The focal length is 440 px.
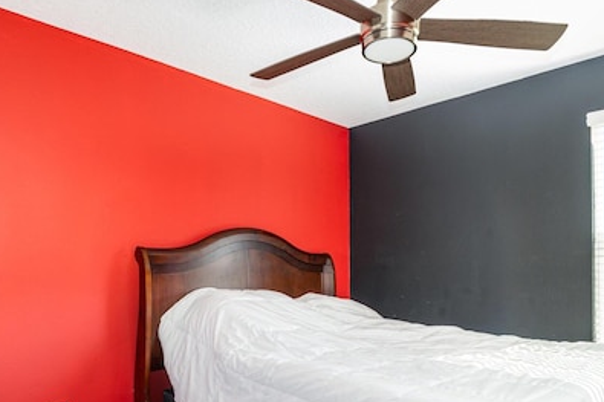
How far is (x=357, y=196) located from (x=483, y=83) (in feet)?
4.79

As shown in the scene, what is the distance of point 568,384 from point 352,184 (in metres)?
2.93

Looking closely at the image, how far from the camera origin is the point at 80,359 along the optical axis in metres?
2.38

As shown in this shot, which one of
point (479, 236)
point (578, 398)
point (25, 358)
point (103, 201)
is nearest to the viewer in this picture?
point (578, 398)

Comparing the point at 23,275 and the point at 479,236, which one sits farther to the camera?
the point at 479,236

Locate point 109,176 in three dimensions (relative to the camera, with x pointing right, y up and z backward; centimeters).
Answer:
(-114, 13, -264)

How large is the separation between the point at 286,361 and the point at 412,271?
6.77 ft

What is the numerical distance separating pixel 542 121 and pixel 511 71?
0.40 m

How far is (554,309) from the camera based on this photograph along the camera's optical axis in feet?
9.24

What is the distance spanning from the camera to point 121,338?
8.36 ft

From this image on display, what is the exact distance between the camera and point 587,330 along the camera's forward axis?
267 centimetres

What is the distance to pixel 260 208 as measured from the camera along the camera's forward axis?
3452 millimetres

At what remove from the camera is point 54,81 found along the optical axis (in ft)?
8.22

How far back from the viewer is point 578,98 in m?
2.89

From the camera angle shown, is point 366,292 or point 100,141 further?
point 366,292

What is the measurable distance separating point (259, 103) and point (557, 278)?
249cm

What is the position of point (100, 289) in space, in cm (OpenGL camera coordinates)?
(-117, -52, -252)

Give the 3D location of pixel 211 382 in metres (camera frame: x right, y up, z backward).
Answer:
(-0.44, -0.90, -2.07)

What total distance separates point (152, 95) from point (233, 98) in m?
0.65

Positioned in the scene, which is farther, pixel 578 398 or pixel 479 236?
pixel 479 236

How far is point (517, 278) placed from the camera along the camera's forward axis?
301cm

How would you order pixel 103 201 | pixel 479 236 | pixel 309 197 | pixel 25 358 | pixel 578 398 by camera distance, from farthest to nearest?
pixel 309 197, pixel 479 236, pixel 103 201, pixel 25 358, pixel 578 398

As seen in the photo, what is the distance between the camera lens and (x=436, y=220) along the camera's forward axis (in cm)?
353
